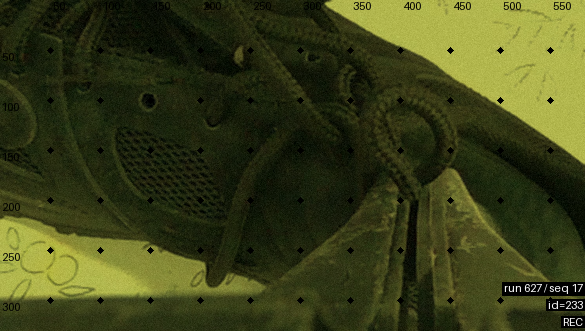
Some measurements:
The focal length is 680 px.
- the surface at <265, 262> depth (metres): 0.169
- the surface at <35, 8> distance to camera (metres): 0.160
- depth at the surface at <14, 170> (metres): 0.177
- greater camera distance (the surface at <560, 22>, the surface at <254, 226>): surface at <560, 22>
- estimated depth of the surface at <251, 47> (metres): 0.158
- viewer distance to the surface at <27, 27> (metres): 0.159
